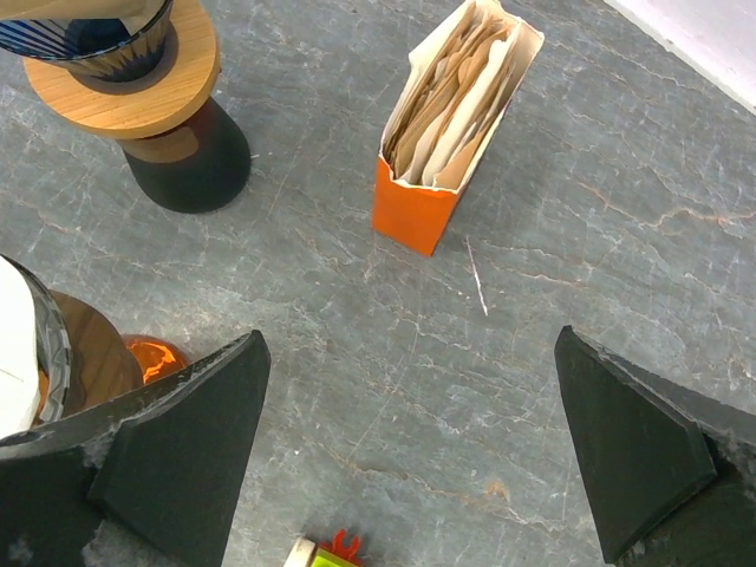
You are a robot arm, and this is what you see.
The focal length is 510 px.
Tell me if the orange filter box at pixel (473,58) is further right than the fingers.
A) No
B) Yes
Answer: B
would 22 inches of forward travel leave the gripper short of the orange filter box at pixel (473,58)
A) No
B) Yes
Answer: A
